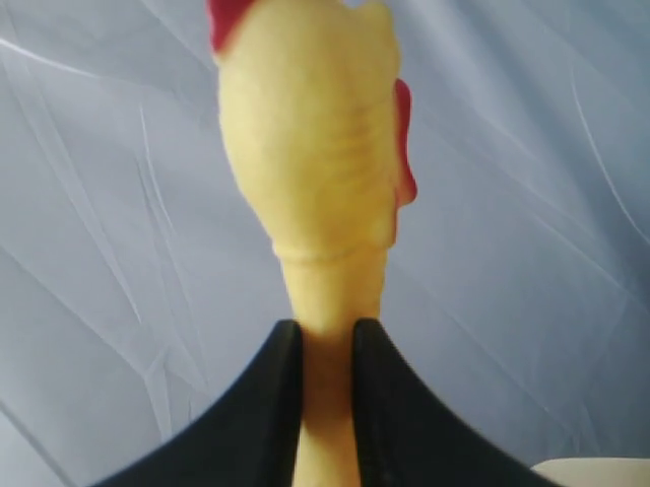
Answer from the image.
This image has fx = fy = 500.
Estimate depth: the spot at pixel (x=421, y=136).
66.6 centimeters

How far from the spot at pixel (x=602, y=97) is the spot at pixel (x=347, y=172)?
80.0 centimeters

Please determine how far apart the spot at pixel (x=495, y=187) and the spot at pixel (x=558, y=154) are.
12.7 centimeters

How far does the spot at pixel (x=495, y=187) lie from the point of view of this shot?
67.6 centimeters

the camera and the spot at pixel (x=99, y=41) less than 30 centimeters apart?
No

